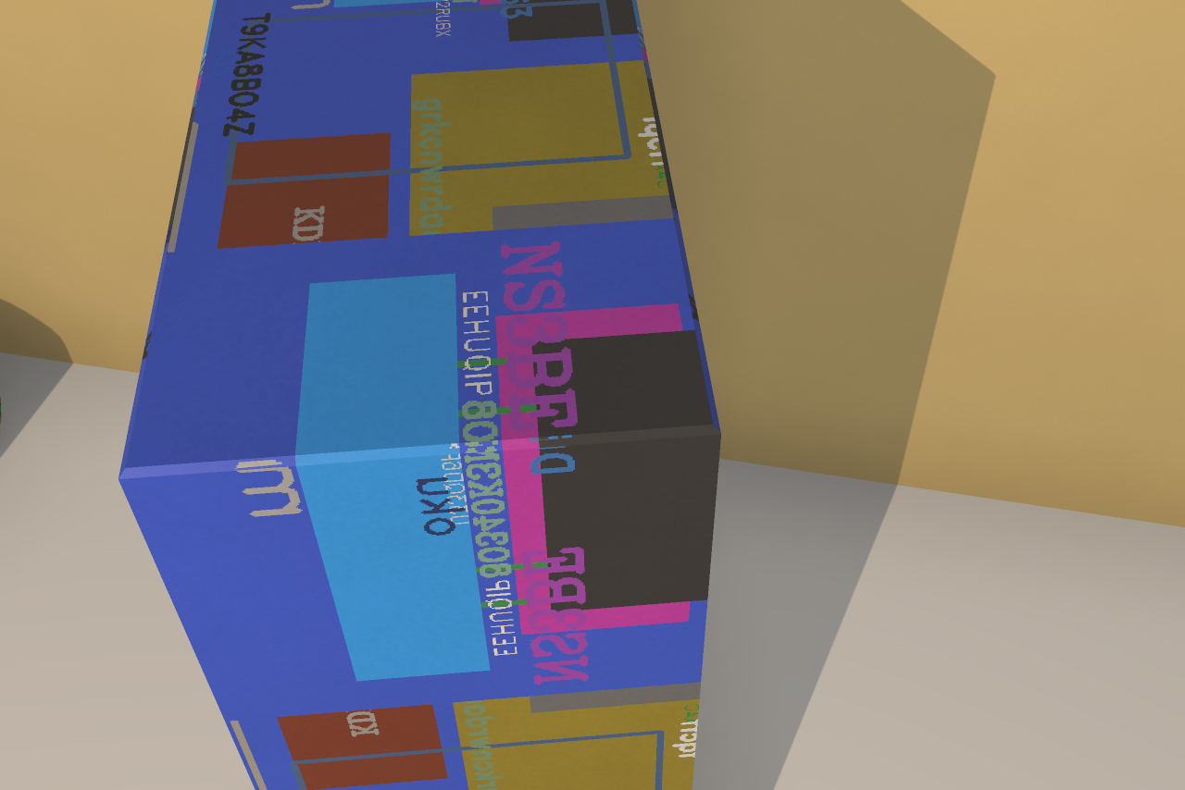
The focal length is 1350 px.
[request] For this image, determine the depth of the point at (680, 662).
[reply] 176 mm
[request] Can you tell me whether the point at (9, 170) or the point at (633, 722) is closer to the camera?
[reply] the point at (633, 722)
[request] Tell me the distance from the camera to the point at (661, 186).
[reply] 170 mm
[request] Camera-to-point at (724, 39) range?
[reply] 297 mm
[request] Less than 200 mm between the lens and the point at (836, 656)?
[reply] no
